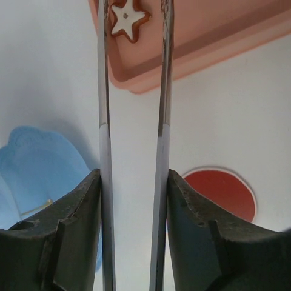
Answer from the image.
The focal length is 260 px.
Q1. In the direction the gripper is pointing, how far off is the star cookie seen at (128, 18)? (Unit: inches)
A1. The star cookie seen at (128, 18): 7.5 in.

